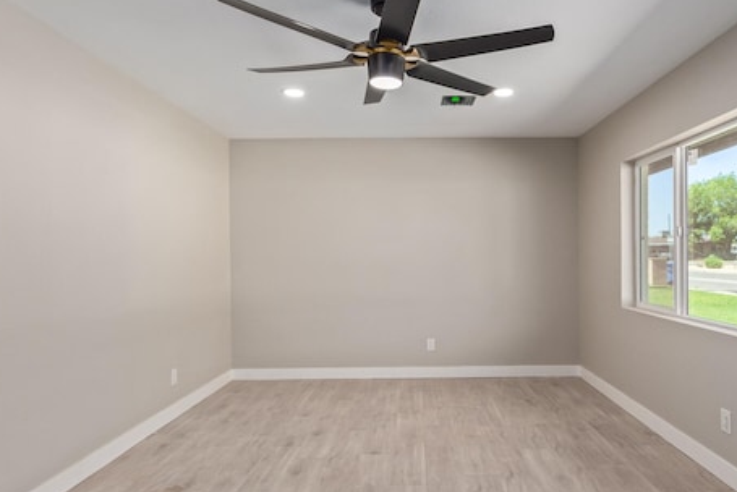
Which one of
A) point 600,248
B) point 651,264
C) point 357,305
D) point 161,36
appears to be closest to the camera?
point 161,36

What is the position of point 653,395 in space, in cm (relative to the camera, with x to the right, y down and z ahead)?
(201, 105, 297)

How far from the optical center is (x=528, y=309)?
176 inches

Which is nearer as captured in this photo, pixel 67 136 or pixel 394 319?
pixel 67 136

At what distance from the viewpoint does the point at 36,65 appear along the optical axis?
2.47 metres

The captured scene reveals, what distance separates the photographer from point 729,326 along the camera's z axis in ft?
7.74

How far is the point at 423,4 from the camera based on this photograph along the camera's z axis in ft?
6.93

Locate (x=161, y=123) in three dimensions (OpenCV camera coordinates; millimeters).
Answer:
(-1522, -914, 3576)

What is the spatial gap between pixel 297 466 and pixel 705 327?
254 centimetres

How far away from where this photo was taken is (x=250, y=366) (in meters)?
4.73

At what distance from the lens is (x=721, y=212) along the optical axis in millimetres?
2536

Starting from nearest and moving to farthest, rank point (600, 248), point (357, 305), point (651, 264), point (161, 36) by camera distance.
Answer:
1. point (161, 36)
2. point (651, 264)
3. point (600, 248)
4. point (357, 305)

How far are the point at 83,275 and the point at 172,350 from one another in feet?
3.73

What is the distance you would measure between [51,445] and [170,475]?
0.61 meters

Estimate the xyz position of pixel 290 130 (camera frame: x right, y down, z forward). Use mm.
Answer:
(-706, -1093, 4381)

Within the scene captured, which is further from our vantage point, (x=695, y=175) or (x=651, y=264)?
(x=651, y=264)

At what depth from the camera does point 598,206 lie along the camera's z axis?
13.1 feet

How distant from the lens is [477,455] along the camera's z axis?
2.72 metres

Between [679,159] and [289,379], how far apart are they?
154 inches

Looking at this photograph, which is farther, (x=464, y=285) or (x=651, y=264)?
(x=464, y=285)

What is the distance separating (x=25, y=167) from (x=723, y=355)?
373 cm

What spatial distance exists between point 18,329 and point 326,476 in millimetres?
1696

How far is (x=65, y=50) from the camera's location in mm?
2648
